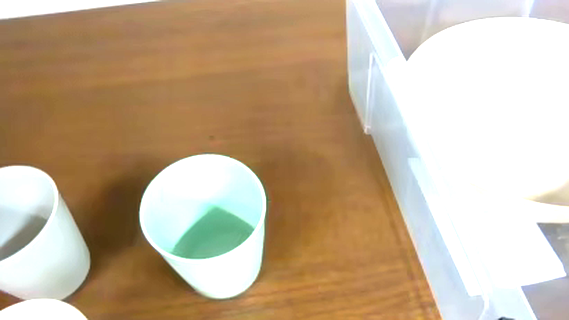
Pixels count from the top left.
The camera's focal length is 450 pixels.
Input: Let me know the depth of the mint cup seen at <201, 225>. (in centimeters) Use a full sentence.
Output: The mint cup seen at <201, 225> appears at a camera distance of 33.6 centimeters.
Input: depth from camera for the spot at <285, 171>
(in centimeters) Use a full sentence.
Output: The depth of the spot at <285, 171> is 38.9 centimeters.
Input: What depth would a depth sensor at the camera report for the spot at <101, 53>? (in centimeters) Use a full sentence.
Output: The depth at the spot at <101, 53> is 50.7 centimeters.
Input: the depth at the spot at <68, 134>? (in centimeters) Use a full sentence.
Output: The z-distance from the camera to the spot at <68, 134> is 43.1 centimeters.
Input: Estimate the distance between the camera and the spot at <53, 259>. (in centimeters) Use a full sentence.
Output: The range from the camera to the spot at <53, 259> is 28.3 centimeters.
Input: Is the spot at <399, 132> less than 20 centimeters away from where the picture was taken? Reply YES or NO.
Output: NO
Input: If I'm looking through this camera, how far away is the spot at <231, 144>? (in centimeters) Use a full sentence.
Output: The spot at <231, 144> has a depth from the camera of 41.2 centimeters.
